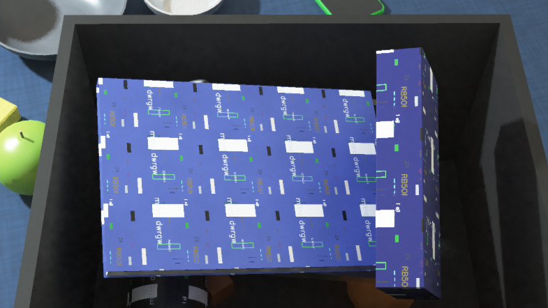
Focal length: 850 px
Which of pixel column 345, row 91 and the box at column 407, row 176 is at the front, depth-wise?
Answer:
Closer: the box at column 407, row 176
Which of pixel column 200, row 5 and the book at column 235, row 179 is at the front, depth-wise?
Answer:
Closer: the book at column 235, row 179
Which of pixel column 344, row 287 and pixel column 336, row 179 is at the front, depth-wise?
Answer:
Closer: pixel column 336, row 179
Along the viewing direction, how far away is pixel column 366, row 247?
Answer:
It's about 28 inches away.
Pixel column 34, row 218 is how far from the camera?
Answer:
Somewhere near 25 inches.
